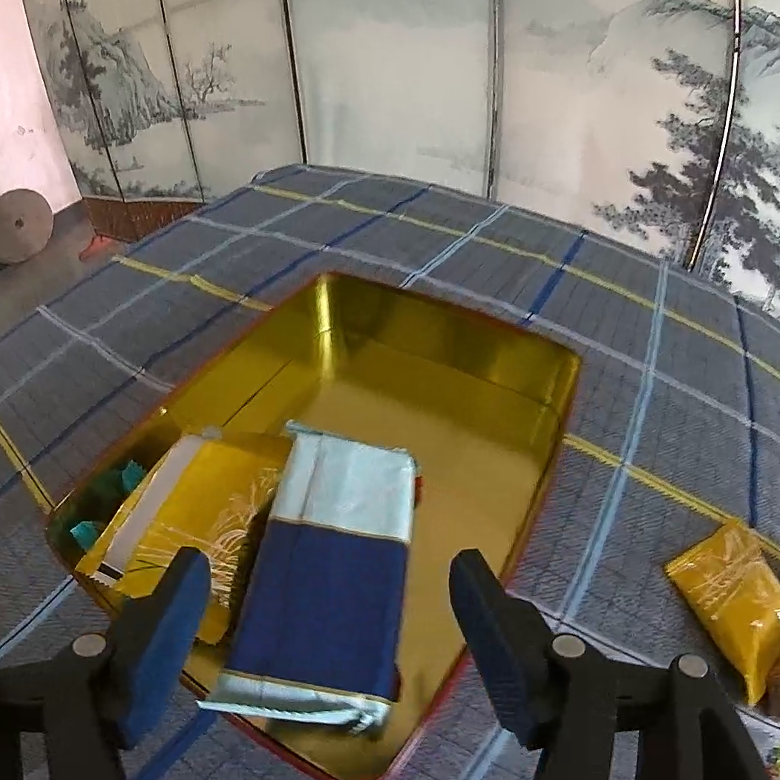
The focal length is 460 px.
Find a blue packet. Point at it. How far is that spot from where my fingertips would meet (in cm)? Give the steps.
Where the fingertips would meet: pixel (331, 558), depth: about 12.9 cm
Blue packet: pixel (329, 587), depth: about 14.7 cm
Ahead = object depth - fingertip depth = 14.7 - 12.9 = 1.8 cm
Right of the fingertips: about -0.1 cm
Down from the fingertips: about 1.5 cm
Distance = sqrt(ahead^2 + right^2 + down^2) = sqrt(1.8^2 + (-0.1)^2 + 1.5^2) = 2.3 cm
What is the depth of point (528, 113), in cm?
70.4
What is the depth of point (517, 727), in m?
0.064
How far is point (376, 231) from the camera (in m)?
0.434
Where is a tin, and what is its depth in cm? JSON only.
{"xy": [552, 394], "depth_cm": 24.7}
